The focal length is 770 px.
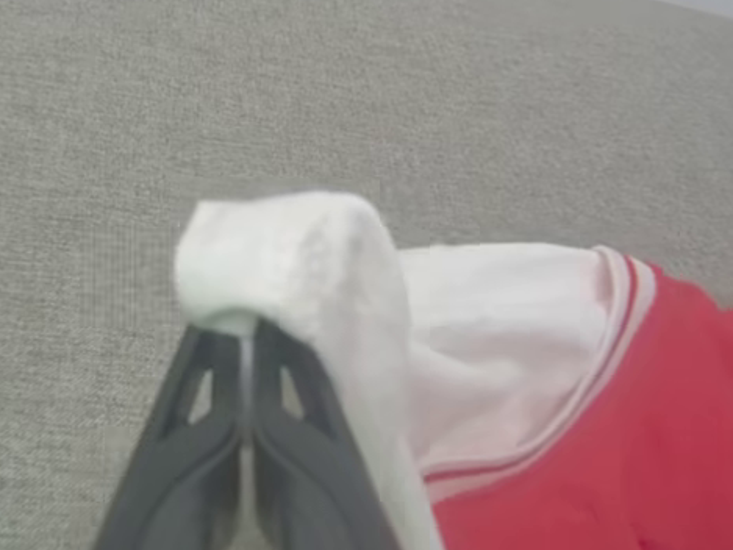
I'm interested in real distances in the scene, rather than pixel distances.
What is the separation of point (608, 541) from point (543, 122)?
0.610 ft

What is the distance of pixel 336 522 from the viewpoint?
0.068m

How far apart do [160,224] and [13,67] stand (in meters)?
0.084

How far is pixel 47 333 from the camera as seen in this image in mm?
191

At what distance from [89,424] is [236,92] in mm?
142

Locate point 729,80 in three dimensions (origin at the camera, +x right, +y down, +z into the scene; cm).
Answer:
(19.0, -10.3, 42.3)

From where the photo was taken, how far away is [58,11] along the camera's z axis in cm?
27.7

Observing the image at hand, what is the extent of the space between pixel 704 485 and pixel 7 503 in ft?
0.568

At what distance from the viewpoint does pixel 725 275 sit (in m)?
0.300

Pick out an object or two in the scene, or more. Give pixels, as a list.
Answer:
- white sleeve (286, 249)

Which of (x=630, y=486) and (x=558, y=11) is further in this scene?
(x=558, y=11)

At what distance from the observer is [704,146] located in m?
0.359

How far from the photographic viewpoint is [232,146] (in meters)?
0.257

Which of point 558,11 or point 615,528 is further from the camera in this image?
point 558,11

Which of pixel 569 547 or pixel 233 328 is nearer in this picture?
pixel 233 328

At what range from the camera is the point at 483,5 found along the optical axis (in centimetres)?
39.3

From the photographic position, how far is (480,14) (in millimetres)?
386

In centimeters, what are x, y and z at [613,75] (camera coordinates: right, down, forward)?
(11.7, -9.6, 38.0)
